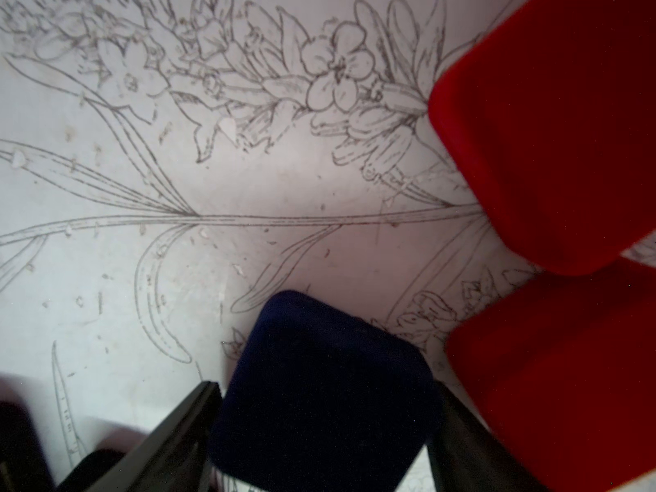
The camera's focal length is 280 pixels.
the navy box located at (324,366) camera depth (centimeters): 7.6
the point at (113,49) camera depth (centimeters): 7.9
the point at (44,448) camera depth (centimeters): 11.1
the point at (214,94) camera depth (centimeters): 8.2
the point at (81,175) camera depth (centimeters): 8.7
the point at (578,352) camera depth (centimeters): 7.4
